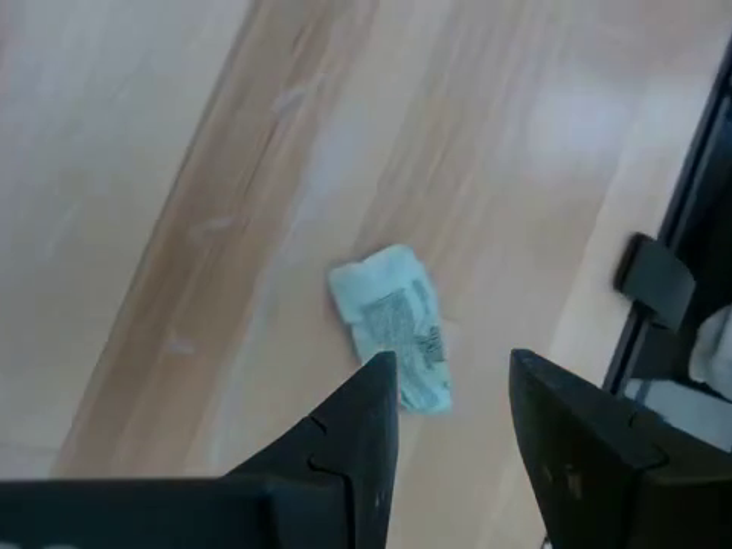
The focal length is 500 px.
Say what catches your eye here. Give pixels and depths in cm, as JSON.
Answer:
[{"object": "crumpled sachet", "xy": [400, 324], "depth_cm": 15.6}]

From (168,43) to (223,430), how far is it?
95 mm

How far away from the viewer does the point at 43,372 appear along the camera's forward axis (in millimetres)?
111

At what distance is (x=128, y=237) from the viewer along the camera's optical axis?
115 mm

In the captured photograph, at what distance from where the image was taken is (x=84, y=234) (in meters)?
0.11

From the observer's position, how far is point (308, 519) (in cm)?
4.3

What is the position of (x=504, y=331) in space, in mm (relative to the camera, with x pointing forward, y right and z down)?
(185, 53, 22)

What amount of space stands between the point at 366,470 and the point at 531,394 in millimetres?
37

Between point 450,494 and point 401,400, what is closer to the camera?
point 401,400

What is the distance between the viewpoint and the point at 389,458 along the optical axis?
0.286 feet

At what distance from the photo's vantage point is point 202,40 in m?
0.12

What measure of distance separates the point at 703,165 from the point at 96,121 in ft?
0.88

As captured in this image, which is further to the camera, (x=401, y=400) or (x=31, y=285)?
(x=401, y=400)

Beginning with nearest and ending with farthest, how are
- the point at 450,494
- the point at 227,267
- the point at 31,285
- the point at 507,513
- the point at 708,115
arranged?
1. the point at 31,285
2. the point at 227,267
3. the point at 450,494
4. the point at 507,513
5. the point at 708,115

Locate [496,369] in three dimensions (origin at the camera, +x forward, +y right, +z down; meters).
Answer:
(0.187, 0.051, 0.037)

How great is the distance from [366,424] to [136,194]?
78 millimetres

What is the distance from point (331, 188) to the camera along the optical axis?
0.453 feet

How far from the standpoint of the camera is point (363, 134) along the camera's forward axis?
0.14 meters
